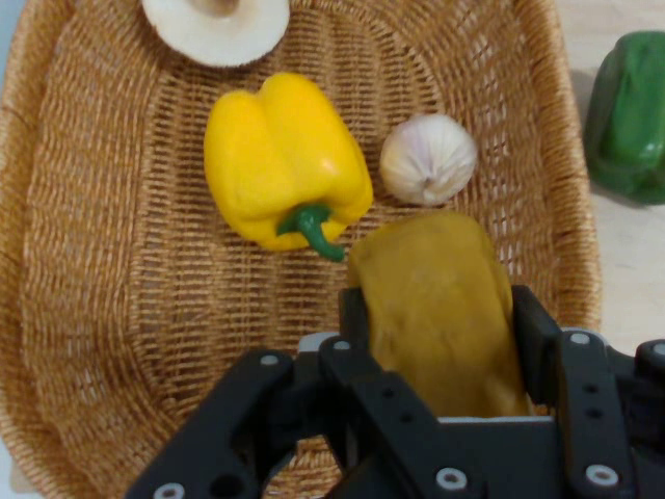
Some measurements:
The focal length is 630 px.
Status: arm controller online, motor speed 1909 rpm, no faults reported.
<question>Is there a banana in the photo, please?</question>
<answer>No, there isn't.</answer>
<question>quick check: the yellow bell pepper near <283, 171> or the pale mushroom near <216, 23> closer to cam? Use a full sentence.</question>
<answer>Between the pale mushroom near <216, 23> and the yellow bell pepper near <283, 171>, the nearer to the camera turns out to be the yellow bell pepper.</answer>
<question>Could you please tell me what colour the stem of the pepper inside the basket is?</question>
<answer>The stem is green.</answer>
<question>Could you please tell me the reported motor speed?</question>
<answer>The reported motor speed is 1909 rpm.</answer>
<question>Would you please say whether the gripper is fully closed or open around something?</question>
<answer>The gripper is partly open, with its jaws around a yellowish-brown object.</answer>
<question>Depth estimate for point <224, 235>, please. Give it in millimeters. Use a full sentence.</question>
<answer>From the lens, point <224, 235> is about 340 mm away.</answer>
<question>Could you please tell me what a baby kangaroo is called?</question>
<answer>A joey.</answer>
